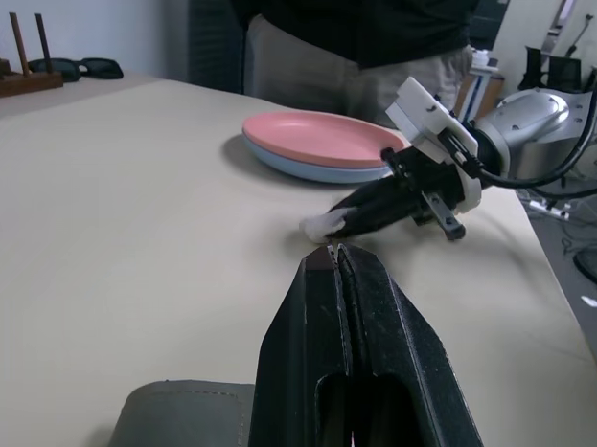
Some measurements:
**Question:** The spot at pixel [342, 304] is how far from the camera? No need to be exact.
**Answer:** 7 cm

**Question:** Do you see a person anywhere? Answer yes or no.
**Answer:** Yes

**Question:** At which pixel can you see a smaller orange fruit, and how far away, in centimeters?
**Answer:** I can't tell, because I don't see any smaller orange fruit.

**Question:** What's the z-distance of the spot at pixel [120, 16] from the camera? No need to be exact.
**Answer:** 83 cm

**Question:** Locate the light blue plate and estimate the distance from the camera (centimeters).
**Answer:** [302, 169], 39 cm

